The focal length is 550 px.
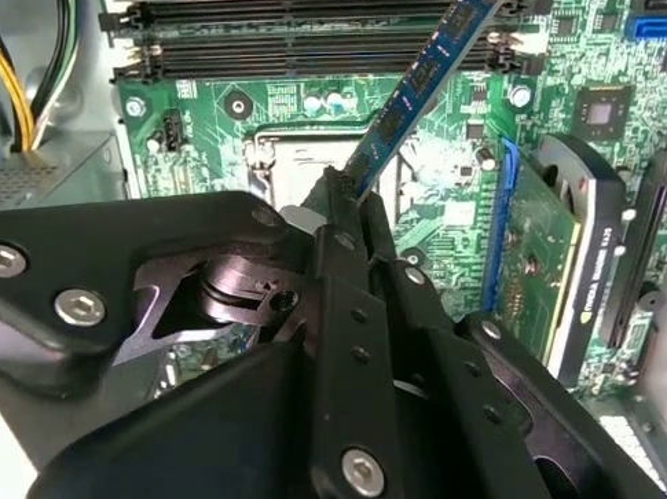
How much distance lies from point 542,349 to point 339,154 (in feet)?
0.357

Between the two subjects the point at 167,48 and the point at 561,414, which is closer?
the point at 561,414

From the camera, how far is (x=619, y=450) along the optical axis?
0.337ft

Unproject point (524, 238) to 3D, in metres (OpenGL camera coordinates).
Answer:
(0.073, 0.004, -0.213)

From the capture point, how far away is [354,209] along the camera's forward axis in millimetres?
148

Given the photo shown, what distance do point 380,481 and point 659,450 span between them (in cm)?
26.6

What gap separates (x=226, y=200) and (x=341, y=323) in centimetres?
4.0

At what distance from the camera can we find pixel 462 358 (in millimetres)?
101

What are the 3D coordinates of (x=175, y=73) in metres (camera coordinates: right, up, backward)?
(-0.063, 0.070, -0.213)

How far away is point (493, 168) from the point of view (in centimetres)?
22.8

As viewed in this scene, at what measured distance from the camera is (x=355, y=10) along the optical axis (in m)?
0.200

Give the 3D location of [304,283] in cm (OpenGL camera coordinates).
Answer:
(-0.6, -0.7, -11.1)

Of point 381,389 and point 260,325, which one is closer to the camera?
point 381,389

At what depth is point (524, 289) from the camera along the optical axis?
214mm

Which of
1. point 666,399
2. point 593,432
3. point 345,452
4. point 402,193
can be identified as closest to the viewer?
point 345,452

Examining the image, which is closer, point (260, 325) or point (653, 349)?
point (260, 325)

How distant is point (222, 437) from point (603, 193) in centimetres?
14.4

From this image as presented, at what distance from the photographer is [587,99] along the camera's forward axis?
0.722ft

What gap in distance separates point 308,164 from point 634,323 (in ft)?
0.597

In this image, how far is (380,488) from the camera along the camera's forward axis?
0.065 m

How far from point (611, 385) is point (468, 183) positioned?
0.148m

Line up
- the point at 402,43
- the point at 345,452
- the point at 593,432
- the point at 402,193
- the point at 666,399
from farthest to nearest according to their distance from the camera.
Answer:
the point at 666,399, the point at 402,193, the point at 402,43, the point at 593,432, the point at 345,452

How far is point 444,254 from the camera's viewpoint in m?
0.259
